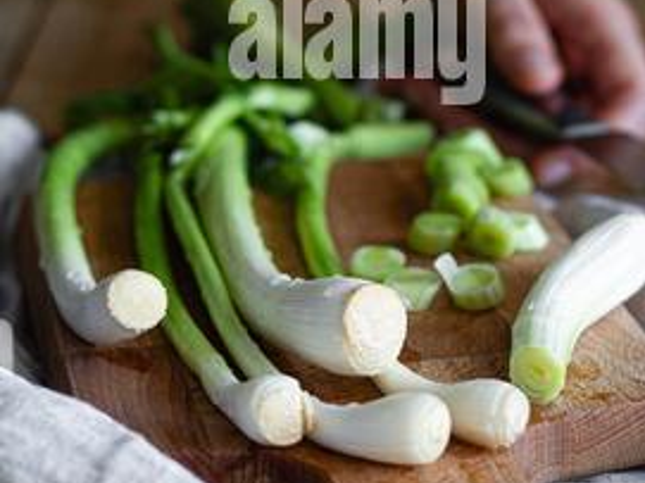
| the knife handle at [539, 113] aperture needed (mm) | 25 |
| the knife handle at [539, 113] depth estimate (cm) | 112.9 |
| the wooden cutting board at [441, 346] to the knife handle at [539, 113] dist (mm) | 209 |
